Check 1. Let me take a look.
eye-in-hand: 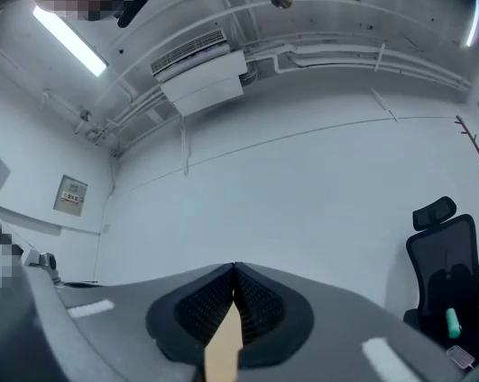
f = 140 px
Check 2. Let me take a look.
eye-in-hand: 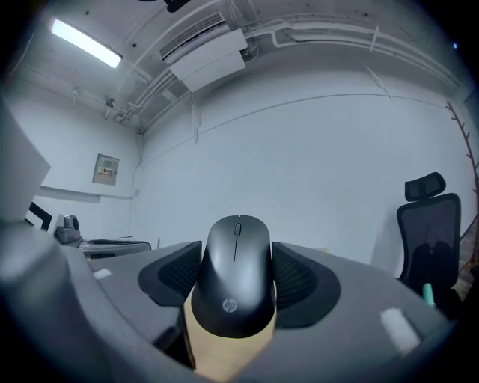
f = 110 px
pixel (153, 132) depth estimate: 2.01 m
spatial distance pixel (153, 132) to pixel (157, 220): 1.91 m
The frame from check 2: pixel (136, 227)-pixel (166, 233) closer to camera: Pixel (166, 233)
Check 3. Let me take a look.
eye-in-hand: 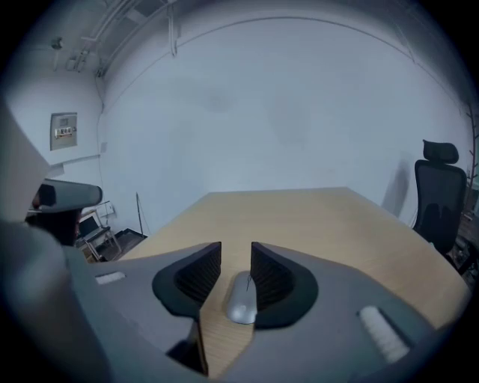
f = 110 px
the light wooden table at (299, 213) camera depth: 0.43 m
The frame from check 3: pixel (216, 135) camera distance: 0.72 m
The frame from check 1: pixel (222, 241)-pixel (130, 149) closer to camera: Pixel (222, 241)
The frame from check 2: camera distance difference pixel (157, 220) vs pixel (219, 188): 0.38 m
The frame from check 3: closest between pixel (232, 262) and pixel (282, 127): Pixel (232, 262)
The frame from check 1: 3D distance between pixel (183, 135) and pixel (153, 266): 1.63 m
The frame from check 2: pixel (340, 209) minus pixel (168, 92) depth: -0.74 m
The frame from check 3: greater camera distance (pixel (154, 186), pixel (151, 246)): Pixel (154, 186)
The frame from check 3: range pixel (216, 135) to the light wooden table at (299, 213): 0.67 m
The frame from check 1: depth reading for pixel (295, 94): 1.54 m
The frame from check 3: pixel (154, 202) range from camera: 1.07 m
